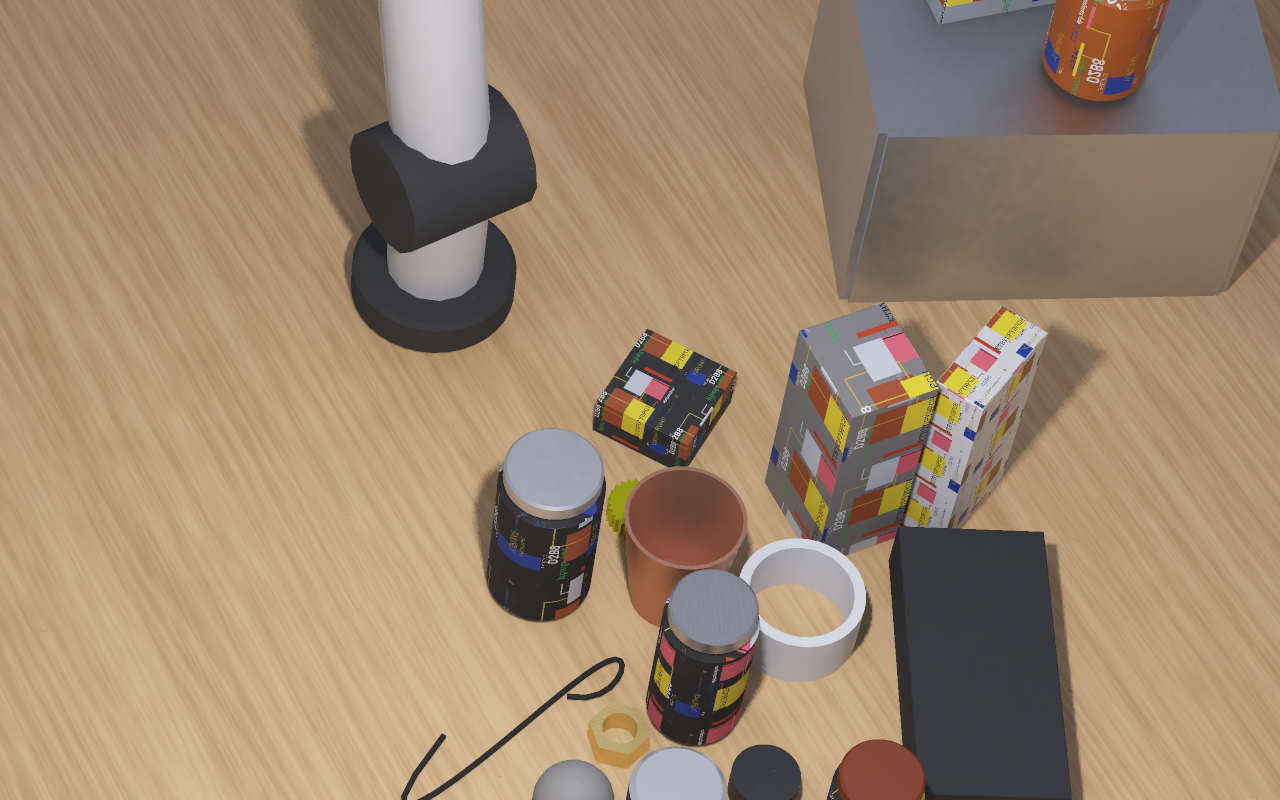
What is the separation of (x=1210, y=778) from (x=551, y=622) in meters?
0.48

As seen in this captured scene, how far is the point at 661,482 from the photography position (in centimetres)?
257.3

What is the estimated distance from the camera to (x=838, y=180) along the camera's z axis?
2.79 metres

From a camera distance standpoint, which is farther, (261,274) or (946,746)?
(261,274)

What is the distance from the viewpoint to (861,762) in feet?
8.01

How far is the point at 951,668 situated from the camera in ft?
8.39

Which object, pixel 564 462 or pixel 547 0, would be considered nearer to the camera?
pixel 564 462

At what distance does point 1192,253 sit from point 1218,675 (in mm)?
353

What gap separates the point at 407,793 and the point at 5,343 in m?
0.48

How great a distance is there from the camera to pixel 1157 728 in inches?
102.36

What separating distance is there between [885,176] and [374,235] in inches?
15.47

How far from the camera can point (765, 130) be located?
2.90 metres

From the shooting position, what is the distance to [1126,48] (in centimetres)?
262.7

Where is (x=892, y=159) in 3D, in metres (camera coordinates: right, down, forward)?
(0.186, -0.177, 2.661)

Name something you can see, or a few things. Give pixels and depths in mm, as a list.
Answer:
- box (664, 400): 2678 mm
- cup (678, 532): 2618 mm

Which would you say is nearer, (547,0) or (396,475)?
(396,475)

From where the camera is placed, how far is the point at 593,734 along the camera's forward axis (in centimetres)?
252.8

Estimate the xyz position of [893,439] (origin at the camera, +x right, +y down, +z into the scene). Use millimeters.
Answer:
(179, 28, 2551)
